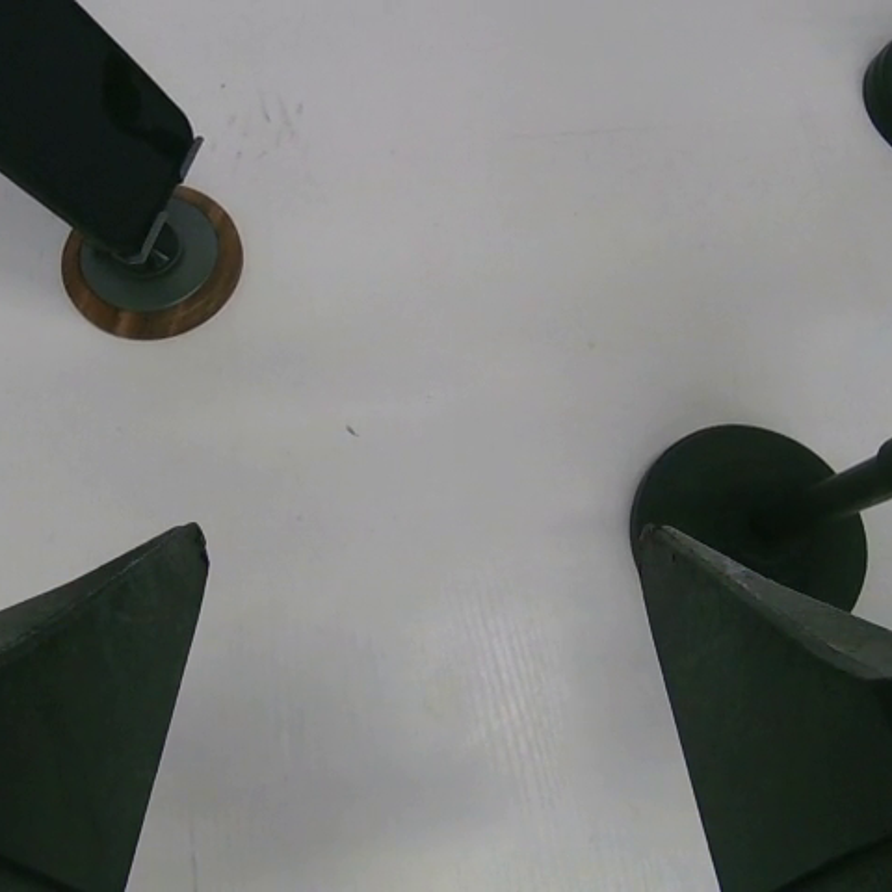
1. From what you can see on screen, is the dark phone at column 8, row 84 up or down from the brown-based stand at column 151, row 277?
Up.
2. The brown-based stand at column 151, row 277 is the destination. Which way should the dark phone at column 8, row 84 be pushed: left or right?
Right.
3. Does 50 cm of forward motion undershoot the brown-based stand at column 151, row 277, in terms of where the gripper's fingertips end up?
Nope.
4. Looking at this image, if the gripper moves 9 cm forward, will the fingertips stop short of the dark phone at column 8, row 84?
Yep.
